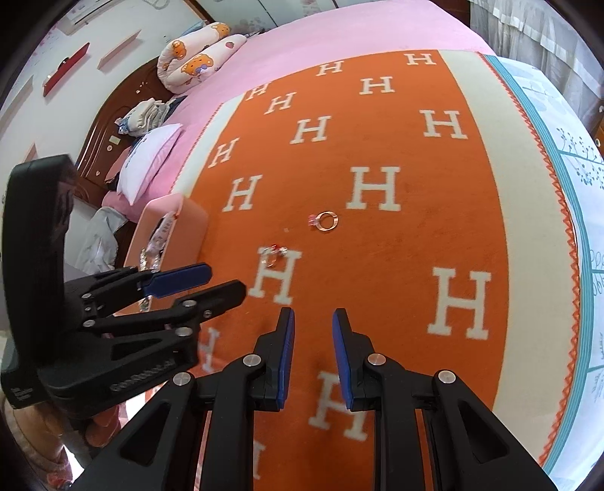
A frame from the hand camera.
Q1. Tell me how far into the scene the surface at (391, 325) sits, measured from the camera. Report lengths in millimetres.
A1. ~144 millimetres

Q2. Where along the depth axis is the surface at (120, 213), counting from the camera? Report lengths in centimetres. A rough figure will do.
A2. ~93 centimetres

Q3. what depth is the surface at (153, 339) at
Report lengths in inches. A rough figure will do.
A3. ~3 inches

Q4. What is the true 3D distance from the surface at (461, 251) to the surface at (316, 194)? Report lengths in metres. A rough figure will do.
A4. ~0.13 metres

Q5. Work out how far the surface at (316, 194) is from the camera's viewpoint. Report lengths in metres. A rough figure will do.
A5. ~0.20 metres

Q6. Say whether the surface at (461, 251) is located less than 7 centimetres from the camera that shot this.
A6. No

